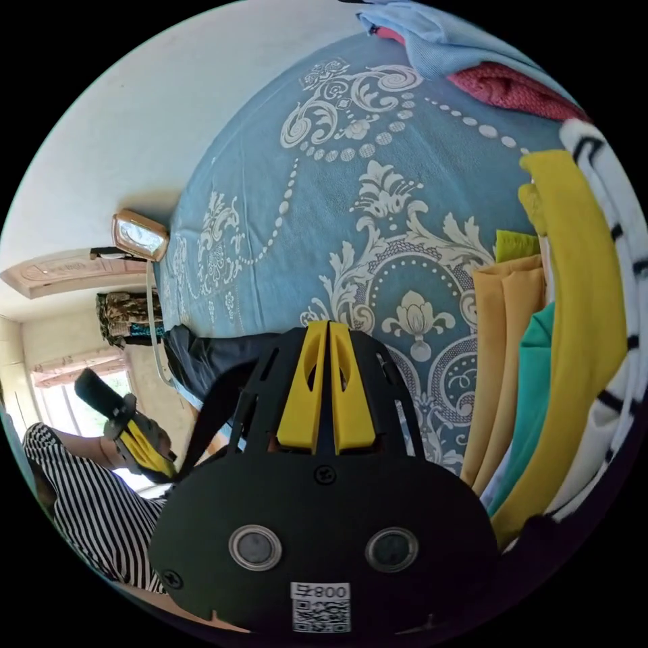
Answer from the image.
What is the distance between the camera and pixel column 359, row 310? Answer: Approximately 180 mm
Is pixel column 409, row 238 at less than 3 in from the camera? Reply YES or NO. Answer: NO
